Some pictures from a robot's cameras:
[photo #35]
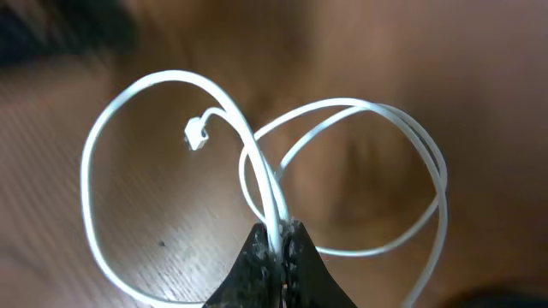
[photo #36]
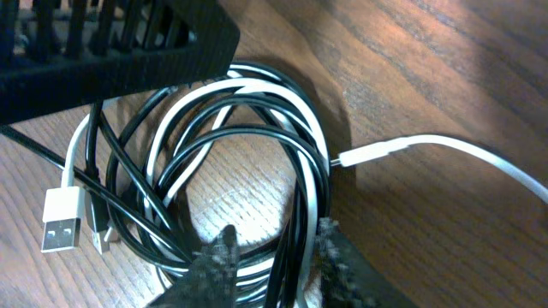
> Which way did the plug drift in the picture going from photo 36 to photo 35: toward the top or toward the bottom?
toward the top
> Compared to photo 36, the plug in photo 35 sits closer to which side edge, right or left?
right
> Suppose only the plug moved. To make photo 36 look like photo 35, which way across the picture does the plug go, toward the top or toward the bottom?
toward the top
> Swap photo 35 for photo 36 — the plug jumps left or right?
left
